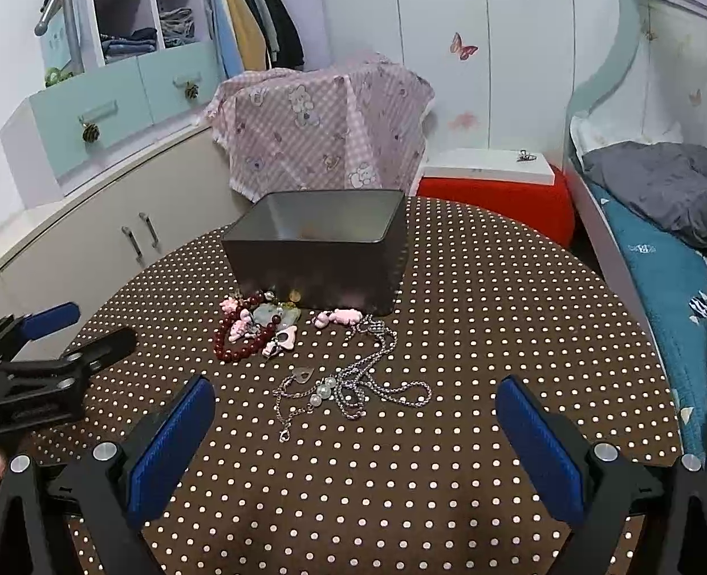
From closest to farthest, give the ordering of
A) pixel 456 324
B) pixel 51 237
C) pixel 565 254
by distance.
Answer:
1. pixel 456 324
2. pixel 565 254
3. pixel 51 237

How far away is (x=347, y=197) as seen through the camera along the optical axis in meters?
0.331

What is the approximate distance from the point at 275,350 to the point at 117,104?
94.2 cm

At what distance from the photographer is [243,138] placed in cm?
105.1

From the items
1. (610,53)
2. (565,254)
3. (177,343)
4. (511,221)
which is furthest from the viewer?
(610,53)

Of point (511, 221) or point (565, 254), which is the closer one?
point (565, 254)

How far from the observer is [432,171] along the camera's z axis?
138.8cm

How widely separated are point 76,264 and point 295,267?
2.278 ft

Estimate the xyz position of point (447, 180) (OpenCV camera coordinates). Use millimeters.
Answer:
(384, -434, 1355)

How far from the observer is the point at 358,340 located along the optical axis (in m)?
0.267

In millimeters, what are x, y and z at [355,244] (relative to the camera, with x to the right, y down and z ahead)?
(1, -30, 247)

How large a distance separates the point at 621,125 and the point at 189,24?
1875 mm

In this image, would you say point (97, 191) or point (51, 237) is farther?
point (97, 191)

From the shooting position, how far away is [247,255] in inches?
11.24

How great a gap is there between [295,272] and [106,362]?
16.2cm

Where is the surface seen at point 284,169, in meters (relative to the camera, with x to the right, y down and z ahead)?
(-0.225, -0.383, 1.087)

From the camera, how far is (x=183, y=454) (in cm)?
7.9

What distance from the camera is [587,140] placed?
1146 millimetres

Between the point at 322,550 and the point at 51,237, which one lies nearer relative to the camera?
the point at 322,550

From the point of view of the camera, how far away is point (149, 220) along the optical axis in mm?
821

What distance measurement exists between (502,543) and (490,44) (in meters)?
1.679

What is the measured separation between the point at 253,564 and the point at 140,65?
116.7 cm

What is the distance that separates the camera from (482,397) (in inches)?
8.29
